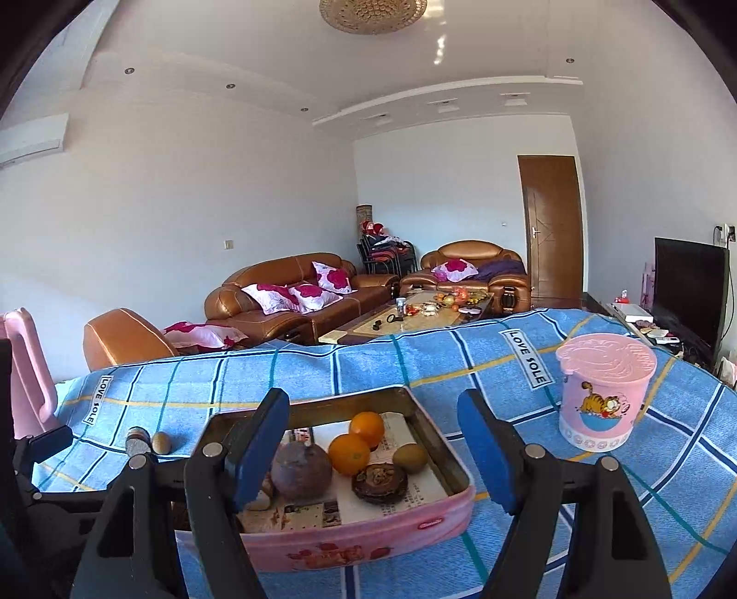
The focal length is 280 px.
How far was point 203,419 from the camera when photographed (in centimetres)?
27.6

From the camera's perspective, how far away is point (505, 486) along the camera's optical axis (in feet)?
0.21

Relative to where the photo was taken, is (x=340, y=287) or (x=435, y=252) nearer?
(x=340, y=287)

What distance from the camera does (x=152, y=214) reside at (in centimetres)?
171.5

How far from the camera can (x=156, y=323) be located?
1848 mm

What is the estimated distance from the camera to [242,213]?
2572 millimetres

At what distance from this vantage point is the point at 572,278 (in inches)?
132.57

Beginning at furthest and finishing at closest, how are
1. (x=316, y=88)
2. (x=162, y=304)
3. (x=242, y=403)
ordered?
(x=316, y=88), (x=162, y=304), (x=242, y=403)

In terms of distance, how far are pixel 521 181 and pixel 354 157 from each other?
2724 mm

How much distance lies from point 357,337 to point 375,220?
333.5 centimetres

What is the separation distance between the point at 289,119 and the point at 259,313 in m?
2.67

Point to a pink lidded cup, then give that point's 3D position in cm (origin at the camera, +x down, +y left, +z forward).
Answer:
(604, 392), at (6.0, -18.4, 16.2)

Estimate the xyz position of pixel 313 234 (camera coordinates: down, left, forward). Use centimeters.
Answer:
(-107.6, 75.9, 354.2)

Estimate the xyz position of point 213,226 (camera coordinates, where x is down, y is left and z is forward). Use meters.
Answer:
(-0.864, 1.507, 2.299)

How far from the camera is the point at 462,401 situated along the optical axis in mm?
109

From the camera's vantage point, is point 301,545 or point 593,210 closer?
point 301,545

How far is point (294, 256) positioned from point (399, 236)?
1.89 m

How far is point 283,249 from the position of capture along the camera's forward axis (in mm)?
3109
